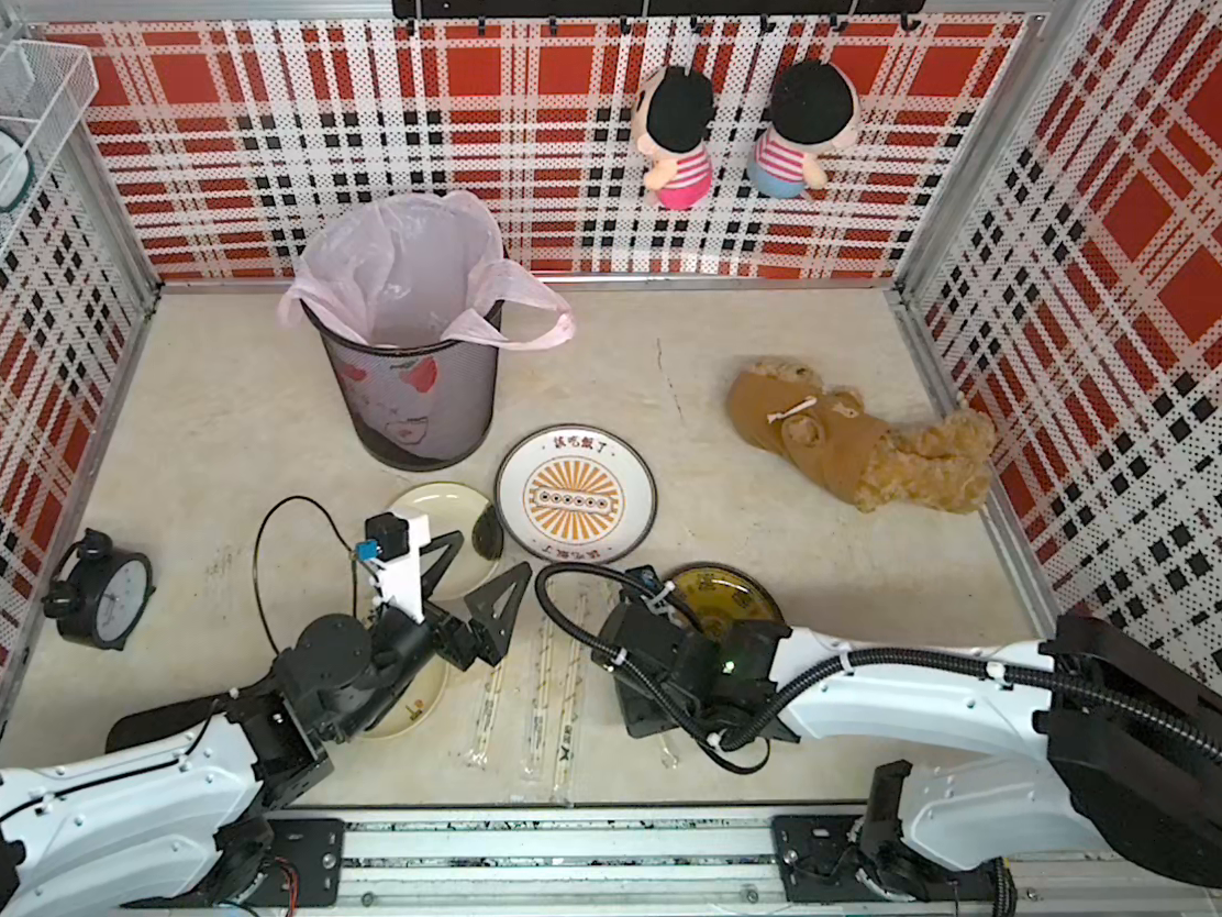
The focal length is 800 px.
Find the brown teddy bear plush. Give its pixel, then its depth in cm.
(943, 462), 90.2 cm
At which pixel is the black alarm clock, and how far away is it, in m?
(100, 595), 0.827 m
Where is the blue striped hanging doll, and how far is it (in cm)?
(814, 106), 93.4 cm
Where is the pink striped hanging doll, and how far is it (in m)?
(671, 126), 0.971 m
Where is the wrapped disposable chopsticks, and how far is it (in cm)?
(570, 699), 84.8 cm
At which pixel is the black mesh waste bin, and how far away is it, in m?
(418, 405), 0.906 m
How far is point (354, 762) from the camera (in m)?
0.817
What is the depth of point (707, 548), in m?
0.963
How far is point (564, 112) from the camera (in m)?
1.070
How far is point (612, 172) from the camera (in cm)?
115.2
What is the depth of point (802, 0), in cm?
90.7
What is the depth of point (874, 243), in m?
1.231
